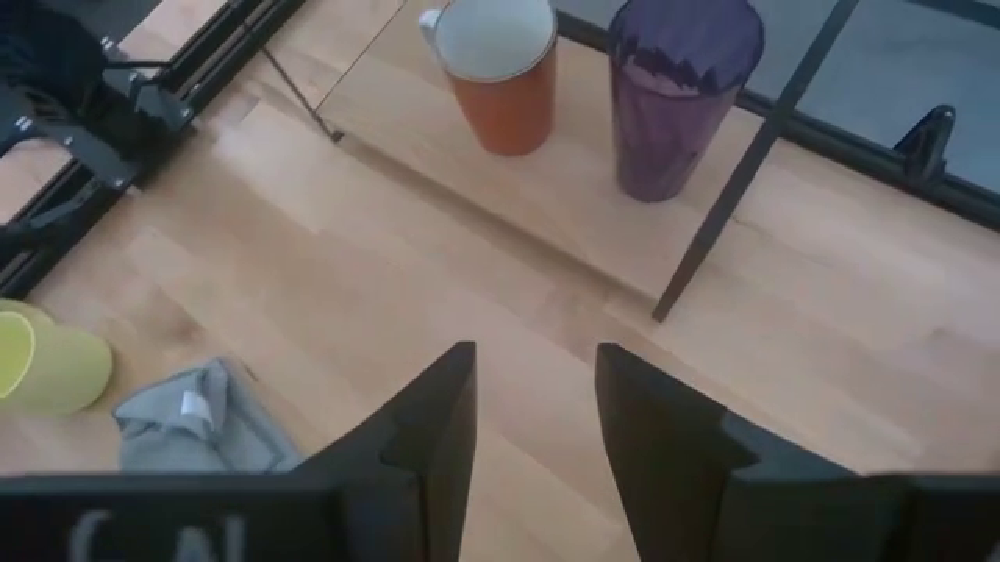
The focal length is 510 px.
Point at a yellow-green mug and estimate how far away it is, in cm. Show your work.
Position in the image: (53, 356)
Edge pixels: (56, 323), (56, 414)
Apparent span = 414 - 323 = 91 px
Real span ≈ 8.7 cm
Depth = focal length · real span / apparent span = 510 · 8.7 / 91 = 48.8 cm
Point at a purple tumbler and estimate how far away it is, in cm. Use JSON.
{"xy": [685, 44], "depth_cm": 31.7}
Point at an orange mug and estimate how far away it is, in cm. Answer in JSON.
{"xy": [491, 36], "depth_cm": 36.9}
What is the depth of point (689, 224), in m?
0.43
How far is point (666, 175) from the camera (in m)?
0.38
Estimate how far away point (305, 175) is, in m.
0.56
